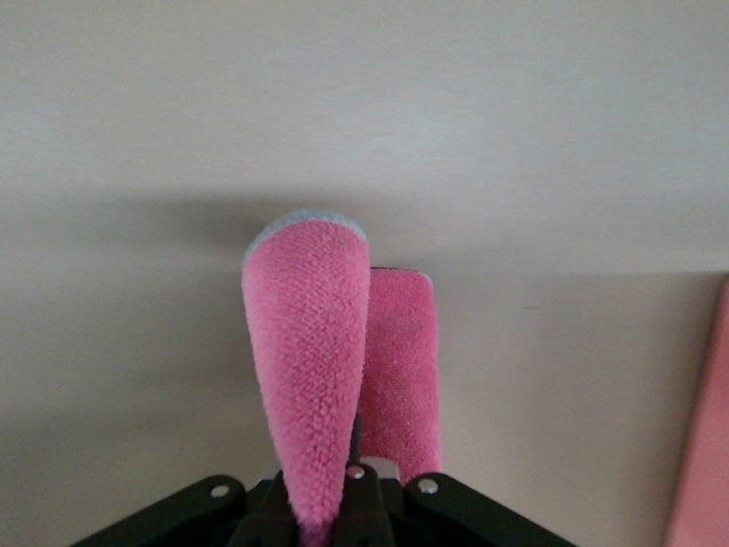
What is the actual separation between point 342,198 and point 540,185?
0.119 metres

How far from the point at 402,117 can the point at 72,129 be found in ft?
0.595

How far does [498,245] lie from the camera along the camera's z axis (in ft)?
0.883

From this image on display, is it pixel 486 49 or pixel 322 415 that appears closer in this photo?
pixel 322 415

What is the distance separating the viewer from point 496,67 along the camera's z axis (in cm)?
24.6

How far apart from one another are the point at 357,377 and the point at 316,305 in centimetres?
2.4

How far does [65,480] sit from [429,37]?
35.3 cm

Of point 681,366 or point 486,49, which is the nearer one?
point 486,49

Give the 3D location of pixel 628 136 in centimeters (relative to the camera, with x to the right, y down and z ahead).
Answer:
(15.5, -8.3, 25.9)

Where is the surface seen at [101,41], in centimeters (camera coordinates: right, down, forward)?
(-14.0, -12.3, 23.0)

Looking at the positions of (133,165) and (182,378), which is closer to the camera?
(133,165)

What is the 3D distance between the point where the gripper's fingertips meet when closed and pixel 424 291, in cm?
9.8

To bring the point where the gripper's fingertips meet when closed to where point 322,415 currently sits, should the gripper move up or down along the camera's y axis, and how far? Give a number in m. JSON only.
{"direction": "up", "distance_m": 0.024}

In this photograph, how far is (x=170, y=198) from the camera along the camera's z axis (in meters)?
0.250

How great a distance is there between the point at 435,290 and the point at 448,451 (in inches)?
4.51

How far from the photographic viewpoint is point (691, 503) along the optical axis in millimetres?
297

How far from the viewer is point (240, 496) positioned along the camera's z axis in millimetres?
110

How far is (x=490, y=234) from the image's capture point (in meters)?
0.267

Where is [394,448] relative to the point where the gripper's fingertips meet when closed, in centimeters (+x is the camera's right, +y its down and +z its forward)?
(2.2, 1.0, 1.2)

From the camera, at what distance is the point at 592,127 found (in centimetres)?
25.7

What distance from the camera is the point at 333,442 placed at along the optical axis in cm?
11.0

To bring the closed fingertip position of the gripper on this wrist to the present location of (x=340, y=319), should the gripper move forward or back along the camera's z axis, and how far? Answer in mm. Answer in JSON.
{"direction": "back", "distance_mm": 35}

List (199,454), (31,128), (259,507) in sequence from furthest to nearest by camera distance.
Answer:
(199,454) → (31,128) → (259,507)

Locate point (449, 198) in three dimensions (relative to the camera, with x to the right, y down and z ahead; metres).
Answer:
(0.048, -0.045, 0.261)

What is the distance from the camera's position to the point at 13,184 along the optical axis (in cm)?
24.2

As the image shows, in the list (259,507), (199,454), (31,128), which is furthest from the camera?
(199,454)
